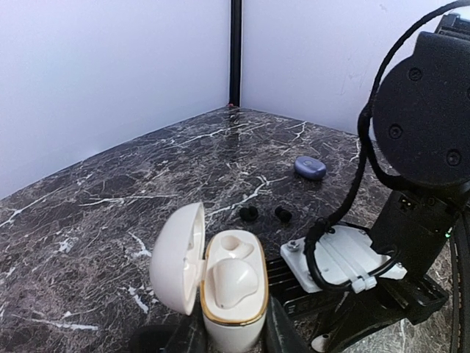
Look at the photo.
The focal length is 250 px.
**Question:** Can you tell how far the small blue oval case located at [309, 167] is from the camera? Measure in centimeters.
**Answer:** 43.4 cm

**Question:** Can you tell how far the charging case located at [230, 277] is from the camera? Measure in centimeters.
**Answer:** 7.5 cm

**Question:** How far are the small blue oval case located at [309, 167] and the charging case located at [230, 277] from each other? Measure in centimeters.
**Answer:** 39.0 cm

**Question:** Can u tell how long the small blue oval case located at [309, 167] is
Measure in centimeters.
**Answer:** 6.1 cm

